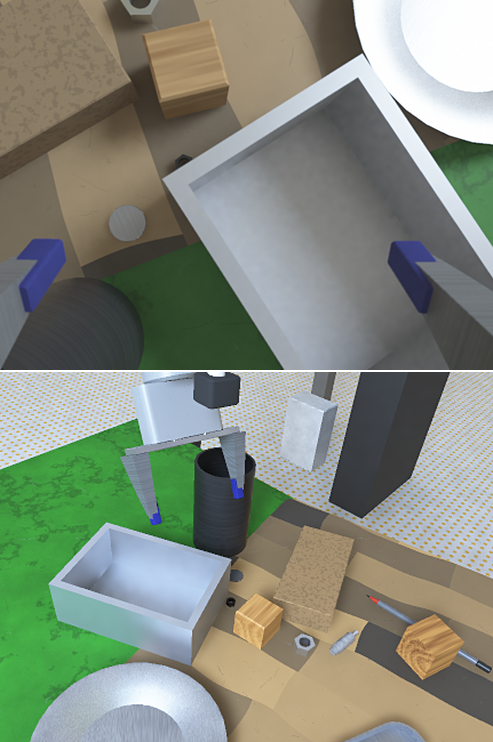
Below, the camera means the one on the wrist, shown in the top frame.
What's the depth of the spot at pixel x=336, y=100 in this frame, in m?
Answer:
About 0.211m from the camera.
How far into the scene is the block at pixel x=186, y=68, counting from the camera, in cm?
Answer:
Around 19.1cm.
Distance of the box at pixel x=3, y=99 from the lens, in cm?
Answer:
The depth is 18.6cm.
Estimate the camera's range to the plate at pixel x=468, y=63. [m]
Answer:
The depth is 0.241m.
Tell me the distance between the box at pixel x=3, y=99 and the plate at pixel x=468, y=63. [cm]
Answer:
About 25.7cm.
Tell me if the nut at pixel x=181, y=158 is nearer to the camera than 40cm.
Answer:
Yep.
